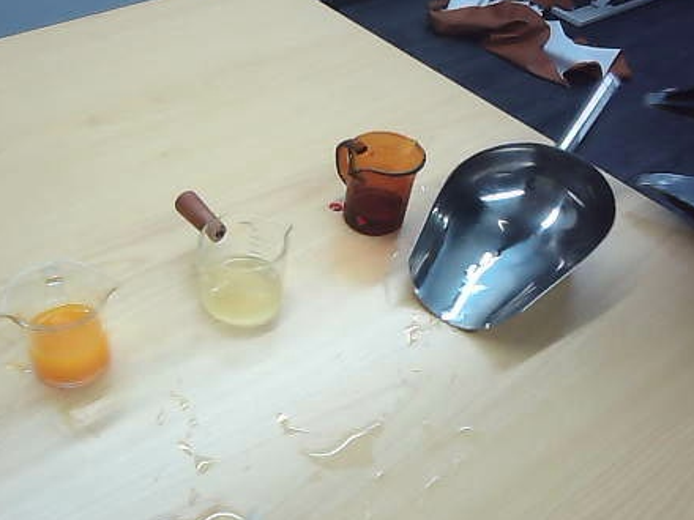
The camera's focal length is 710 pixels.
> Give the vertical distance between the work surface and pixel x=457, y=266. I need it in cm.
1.5 centimeters.
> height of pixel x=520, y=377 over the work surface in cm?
0.0 centimeters.
